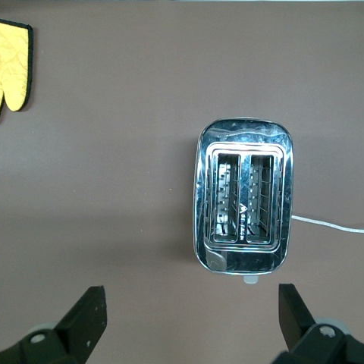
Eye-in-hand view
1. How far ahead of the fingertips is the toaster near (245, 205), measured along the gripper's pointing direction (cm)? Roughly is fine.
30 centimeters
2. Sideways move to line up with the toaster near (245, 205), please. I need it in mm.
right by 66 millimeters
